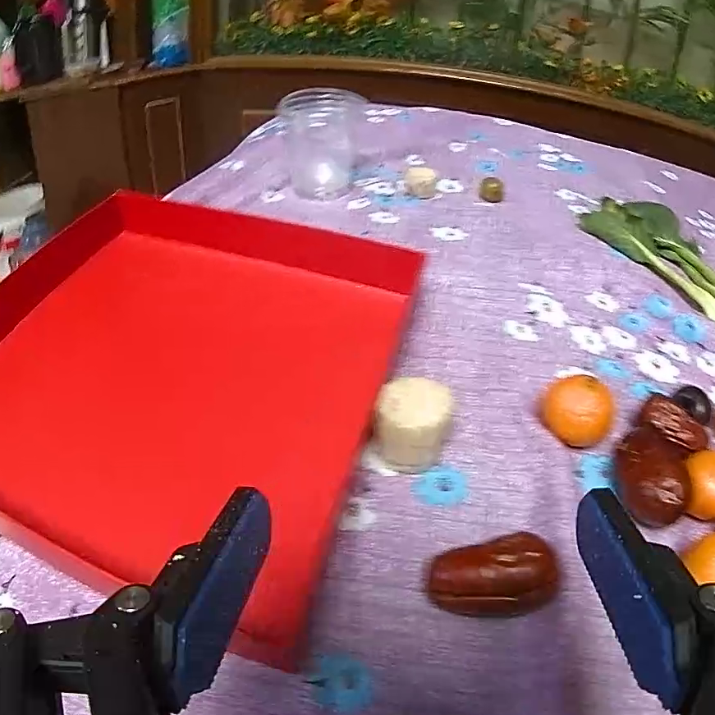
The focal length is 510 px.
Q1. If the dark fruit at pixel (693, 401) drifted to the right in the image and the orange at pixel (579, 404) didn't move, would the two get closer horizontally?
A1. No.

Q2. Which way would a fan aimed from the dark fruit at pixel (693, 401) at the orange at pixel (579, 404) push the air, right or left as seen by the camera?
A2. Left.

